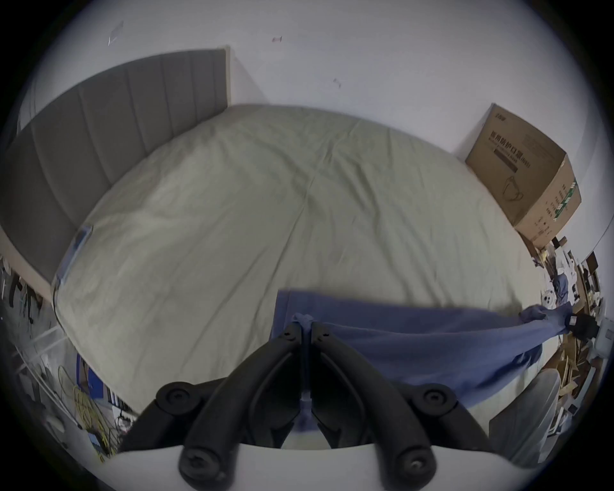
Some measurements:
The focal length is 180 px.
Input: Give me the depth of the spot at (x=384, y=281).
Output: 227 millimeters.
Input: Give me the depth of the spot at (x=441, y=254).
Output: 272 millimeters.
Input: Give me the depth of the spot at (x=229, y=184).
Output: 311 millimeters.
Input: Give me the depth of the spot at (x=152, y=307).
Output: 164 millimeters.
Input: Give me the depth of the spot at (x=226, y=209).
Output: 272 millimeters.
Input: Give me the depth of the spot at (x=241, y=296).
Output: 194 millimeters.
